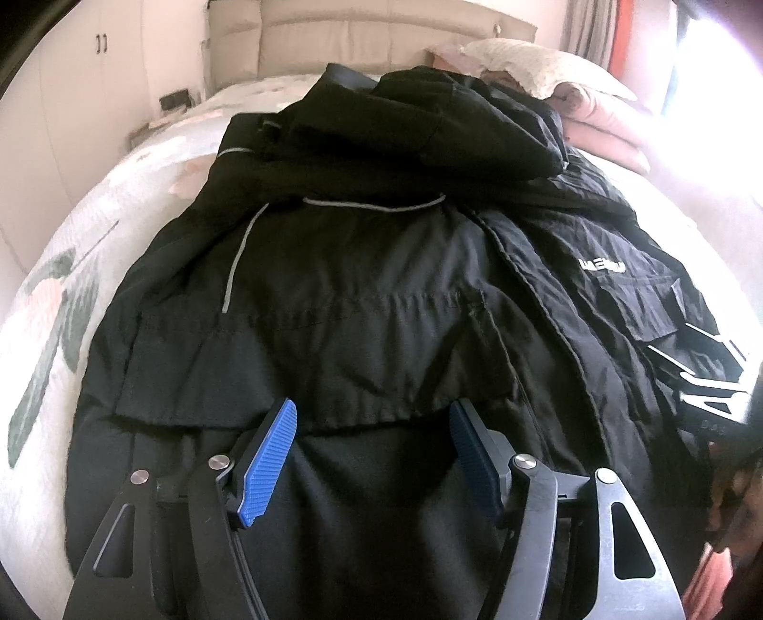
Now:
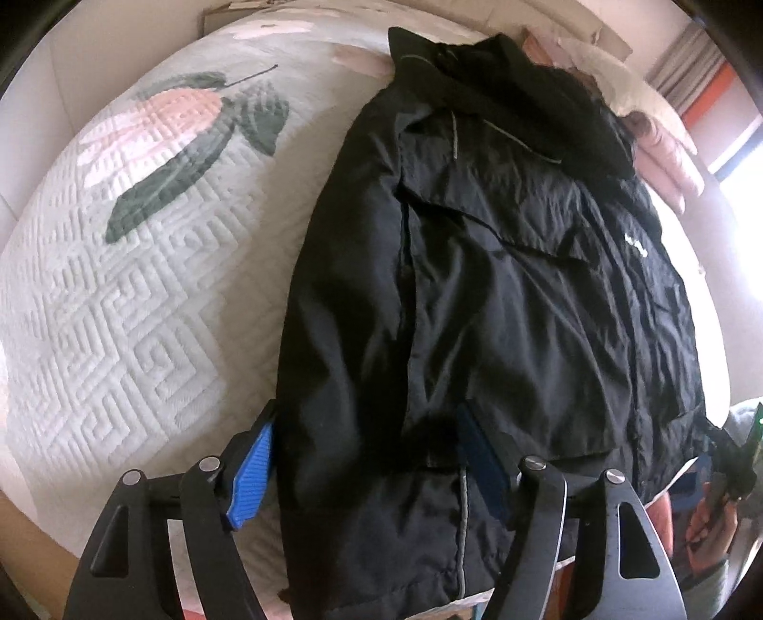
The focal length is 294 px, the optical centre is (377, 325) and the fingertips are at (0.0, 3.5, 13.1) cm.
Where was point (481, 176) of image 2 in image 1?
[262, 324]
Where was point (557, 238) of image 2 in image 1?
[412, 374]
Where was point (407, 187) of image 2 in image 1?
[123, 415]
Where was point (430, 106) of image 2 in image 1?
[213, 228]
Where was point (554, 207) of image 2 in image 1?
[409, 307]
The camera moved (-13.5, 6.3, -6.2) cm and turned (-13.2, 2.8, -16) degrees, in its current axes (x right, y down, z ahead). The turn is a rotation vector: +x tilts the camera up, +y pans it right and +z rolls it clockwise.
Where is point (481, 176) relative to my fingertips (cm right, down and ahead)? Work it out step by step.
Same point in image 1: (262, 324)
Lens distortion: too large to triangulate
Depth ≈ 18.9 cm
Right of the camera ≈ 7.8 cm
Down from the camera ≈ -11.1 cm
Offset = (right, down, depth) - fingertips = (7.8, -11.1, 18.9) - (0.0, 3.5, 13.1) = (7.8, -14.6, 5.8) cm
Would closing now pinch that exact spot? no
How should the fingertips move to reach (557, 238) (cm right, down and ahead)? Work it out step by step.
Same point in image 1: (412, 374)
Lens distortion: too large to triangulate
Depth ≈ 19.1 cm
Right of the camera ≈ 14.0 cm
Down from the camera ≈ -6.8 cm
Offset = (right, down, depth) - fingertips = (14.0, -6.8, 19.1) - (0.0, 3.5, 13.1) = (14.0, -10.3, 6.0) cm
Would closing now pinch that exact spot? no
